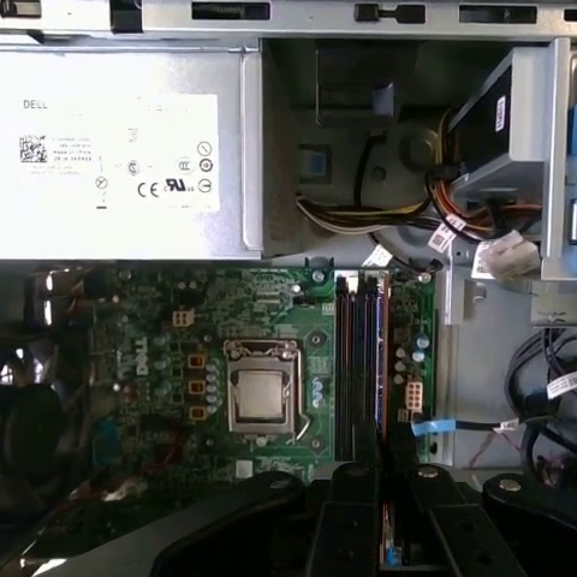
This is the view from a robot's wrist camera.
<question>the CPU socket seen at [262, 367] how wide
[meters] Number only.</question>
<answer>0.048</answer>
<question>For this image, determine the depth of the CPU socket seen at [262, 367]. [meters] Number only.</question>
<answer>0.326</answer>
